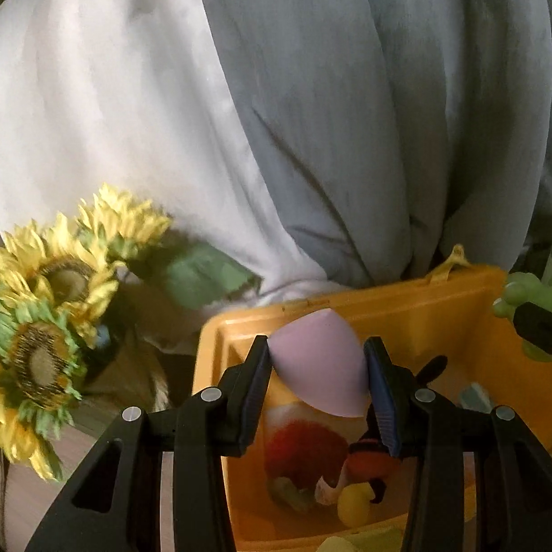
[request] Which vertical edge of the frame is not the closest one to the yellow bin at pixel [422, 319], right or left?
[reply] Left
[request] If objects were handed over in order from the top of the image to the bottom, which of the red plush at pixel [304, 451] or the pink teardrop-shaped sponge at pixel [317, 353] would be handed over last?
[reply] The red plush
